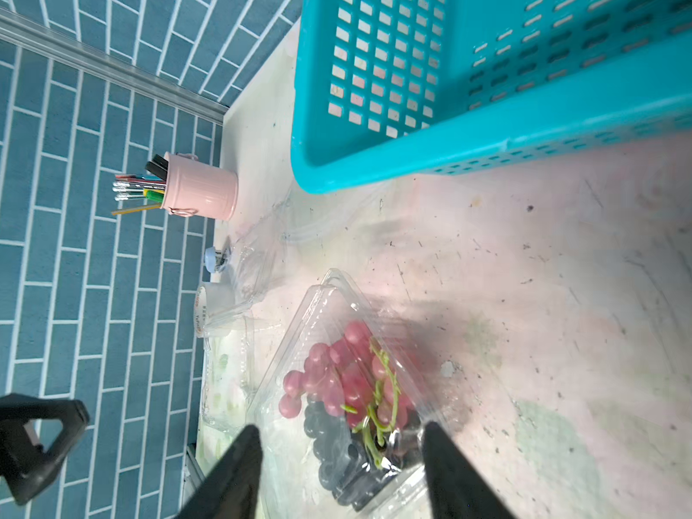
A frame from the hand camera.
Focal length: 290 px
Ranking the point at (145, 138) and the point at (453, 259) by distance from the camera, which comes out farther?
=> The point at (145, 138).
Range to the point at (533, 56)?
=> 177 millimetres.
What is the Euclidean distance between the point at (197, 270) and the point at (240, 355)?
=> 297 millimetres.
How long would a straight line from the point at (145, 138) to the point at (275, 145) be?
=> 366 millimetres.
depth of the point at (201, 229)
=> 662 millimetres.
